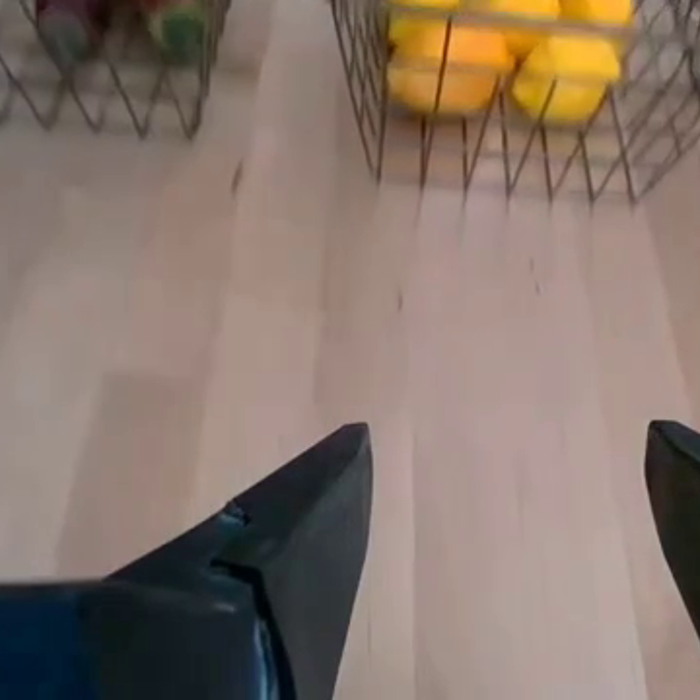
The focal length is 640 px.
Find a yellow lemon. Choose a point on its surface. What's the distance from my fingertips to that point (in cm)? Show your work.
Where the fingertips would meet: at (504, 455), depth: about 10.9 cm
Yellow lemon: at (570, 61), depth: about 38.2 cm
Ahead = object depth - fingertip depth = 38.2 - 10.9 = 27.3 cm
Right of the fingertips: about 6.7 cm
Down from the fingertips: about -19.2 cm
Straight-line distance = sqrt(ahead^2 + right^2 + down^2) = sqrt(27.3^2 + 6.7^2 + (-19.2)^2) = 34.0 cm
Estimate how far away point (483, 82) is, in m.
0.375
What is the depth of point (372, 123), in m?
0.386
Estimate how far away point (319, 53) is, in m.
0.411
